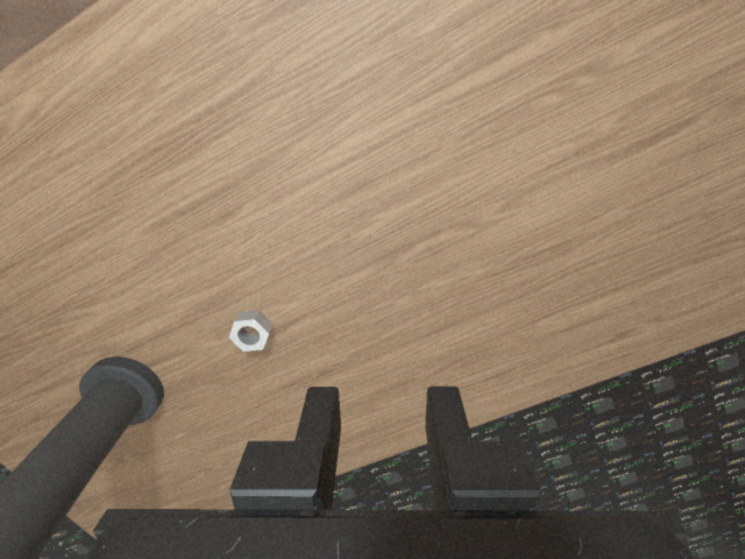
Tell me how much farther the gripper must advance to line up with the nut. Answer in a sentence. Only counting the approach direction, the nut is forward of the fingertip plane by 265 mm.
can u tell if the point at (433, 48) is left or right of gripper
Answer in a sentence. Relative to the gripper, the point at (433, 48) is on the right.
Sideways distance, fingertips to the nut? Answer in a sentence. The lateral shift required before the jaws line up with the nut is 147 mm to the left.
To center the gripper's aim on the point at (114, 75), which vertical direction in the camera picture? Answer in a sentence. Seen from the hand camera, aiming at the point at (114, 75) calls for a shift up.
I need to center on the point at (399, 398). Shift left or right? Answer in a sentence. Horizontally, the point at (399, 398) is offset from the gripper to the right.
